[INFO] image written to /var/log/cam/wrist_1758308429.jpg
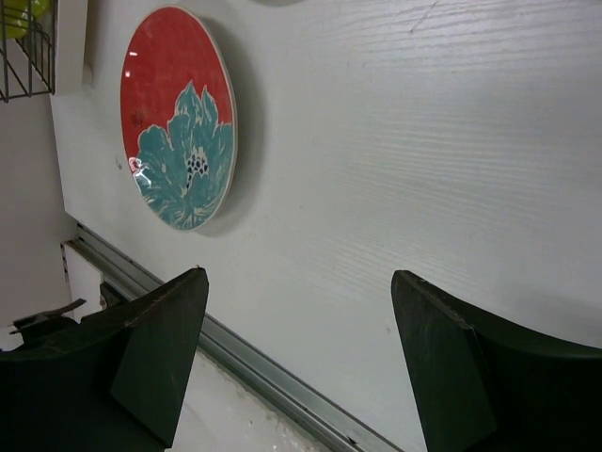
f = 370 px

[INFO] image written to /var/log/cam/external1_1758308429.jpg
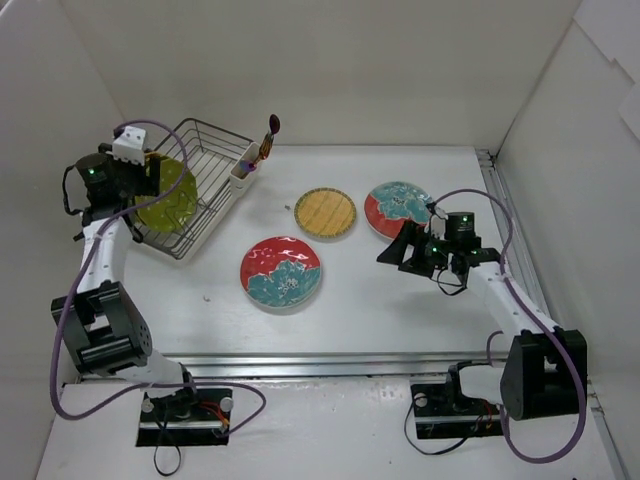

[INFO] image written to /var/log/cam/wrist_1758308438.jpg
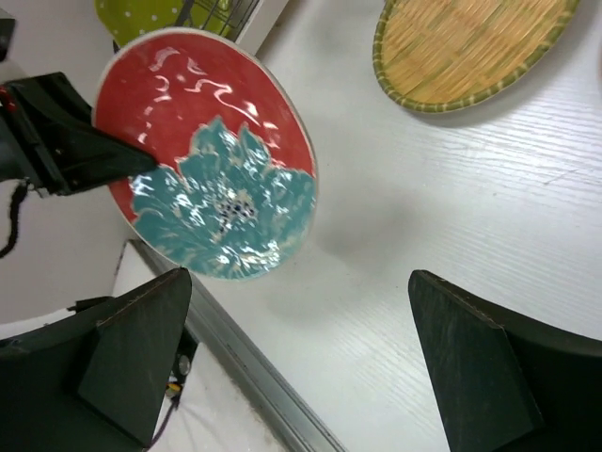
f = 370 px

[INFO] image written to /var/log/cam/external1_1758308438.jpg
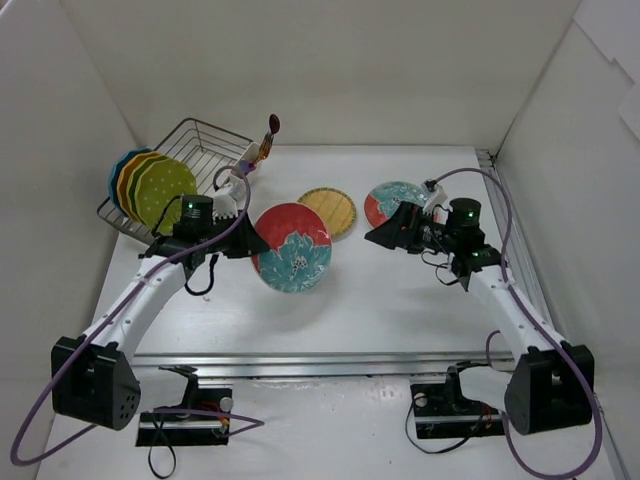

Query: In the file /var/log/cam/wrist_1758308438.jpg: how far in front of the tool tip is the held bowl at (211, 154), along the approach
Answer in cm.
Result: 16.7
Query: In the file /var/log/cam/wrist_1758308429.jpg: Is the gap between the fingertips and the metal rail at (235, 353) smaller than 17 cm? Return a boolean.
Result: False
